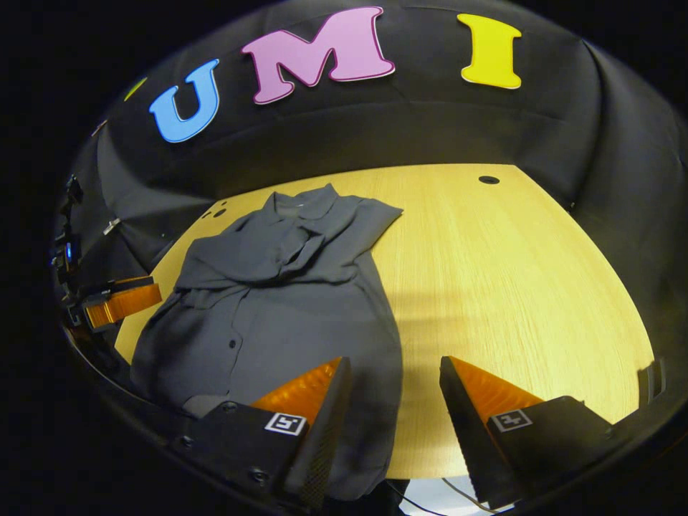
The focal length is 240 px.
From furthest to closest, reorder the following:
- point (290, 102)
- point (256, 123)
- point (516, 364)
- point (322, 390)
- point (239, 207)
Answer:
point (239, 207) → point (256, 123) → point (290, 102) → point (516, 364) → point (322, 390)

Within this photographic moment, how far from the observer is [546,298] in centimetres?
20.8

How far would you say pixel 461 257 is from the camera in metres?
0.311

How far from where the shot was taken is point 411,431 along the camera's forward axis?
15.4 centimetres

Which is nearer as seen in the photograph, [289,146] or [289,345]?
[289,345]

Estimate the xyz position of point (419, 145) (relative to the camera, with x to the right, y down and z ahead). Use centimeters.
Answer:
(19.4, -36.1, 54.5)

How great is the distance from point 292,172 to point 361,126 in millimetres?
286

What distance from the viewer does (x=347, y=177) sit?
25.77 inches

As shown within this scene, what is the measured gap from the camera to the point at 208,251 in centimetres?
41.3

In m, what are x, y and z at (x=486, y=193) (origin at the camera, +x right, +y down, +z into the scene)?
(0.318, -0.175, 0.435)

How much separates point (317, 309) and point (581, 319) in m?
0.363

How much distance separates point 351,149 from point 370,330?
56.4 cm

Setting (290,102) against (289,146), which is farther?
(289,146)

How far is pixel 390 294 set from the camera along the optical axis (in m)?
0.296

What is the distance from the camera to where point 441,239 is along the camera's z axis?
0.353 metres

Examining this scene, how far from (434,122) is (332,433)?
671 millimetres

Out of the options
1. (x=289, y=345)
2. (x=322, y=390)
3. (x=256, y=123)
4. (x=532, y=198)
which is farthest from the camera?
(x=256, y=123)

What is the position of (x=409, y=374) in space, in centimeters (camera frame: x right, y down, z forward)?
(6.3, 13.8, 20.4)

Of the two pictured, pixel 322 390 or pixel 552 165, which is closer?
pixel 322 390

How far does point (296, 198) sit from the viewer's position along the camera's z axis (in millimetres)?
605

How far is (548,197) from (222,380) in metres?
0.755

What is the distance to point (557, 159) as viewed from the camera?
15.45 inches

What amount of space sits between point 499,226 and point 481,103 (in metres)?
0.393
